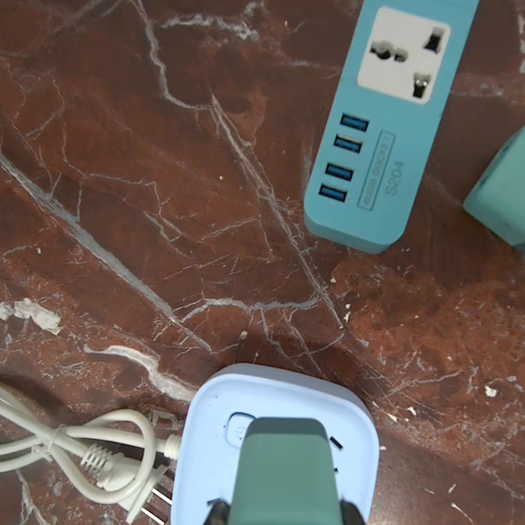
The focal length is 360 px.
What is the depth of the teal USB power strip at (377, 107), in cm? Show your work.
True size ≈ 4.9 cm
Opposite edges: (335, 94), (438, 126)
Size in pixels = √((438 - 335)² + (126 - 94)²) = 108 px
Depth = focal length · true size / size in pixels = 360 · 4.9 / 108 = 16.3 cm
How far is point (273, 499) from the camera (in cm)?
8.2
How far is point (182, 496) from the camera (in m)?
0.179
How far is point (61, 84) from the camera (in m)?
0.211
